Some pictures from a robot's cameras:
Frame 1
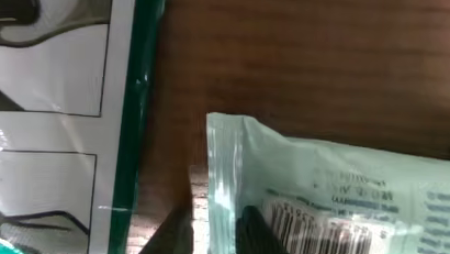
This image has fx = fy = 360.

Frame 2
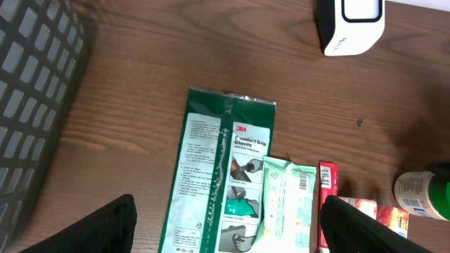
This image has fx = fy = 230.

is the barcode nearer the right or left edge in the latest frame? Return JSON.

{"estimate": "right"}

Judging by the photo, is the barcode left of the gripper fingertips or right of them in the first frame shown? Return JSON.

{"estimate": "right"}

